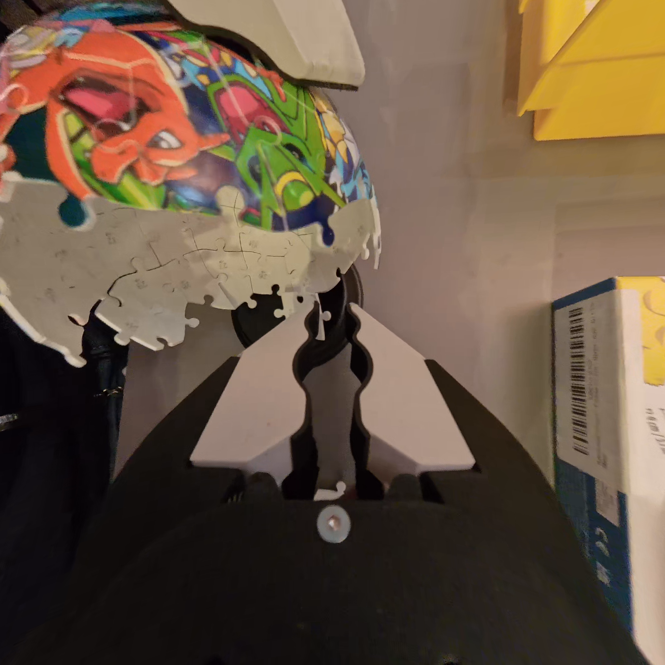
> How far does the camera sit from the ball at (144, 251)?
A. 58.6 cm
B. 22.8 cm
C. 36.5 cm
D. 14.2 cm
D.
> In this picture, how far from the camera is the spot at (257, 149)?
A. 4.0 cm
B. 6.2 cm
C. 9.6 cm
B.
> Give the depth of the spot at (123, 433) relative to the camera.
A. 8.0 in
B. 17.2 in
A.
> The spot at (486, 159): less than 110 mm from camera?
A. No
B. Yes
A.
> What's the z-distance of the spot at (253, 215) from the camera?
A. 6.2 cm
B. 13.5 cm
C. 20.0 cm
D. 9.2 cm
A.
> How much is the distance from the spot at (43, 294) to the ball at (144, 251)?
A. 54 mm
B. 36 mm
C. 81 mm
A.
